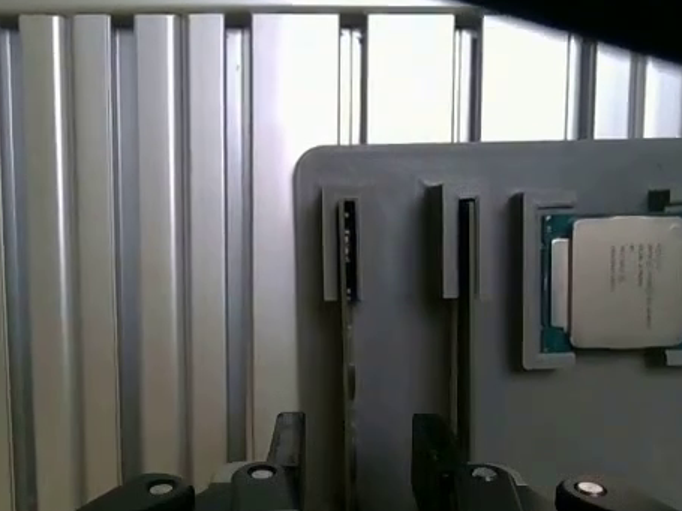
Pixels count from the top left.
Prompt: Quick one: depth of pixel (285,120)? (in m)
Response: 0.207 meters

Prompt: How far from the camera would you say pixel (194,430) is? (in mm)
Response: 209 millimeters

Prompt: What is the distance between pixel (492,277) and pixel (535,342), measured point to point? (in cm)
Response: 2.5 centimeters

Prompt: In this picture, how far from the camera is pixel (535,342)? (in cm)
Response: 19.5 centimeters

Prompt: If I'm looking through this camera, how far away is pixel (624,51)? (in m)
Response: 0.212 meters

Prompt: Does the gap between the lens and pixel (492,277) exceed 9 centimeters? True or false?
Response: true

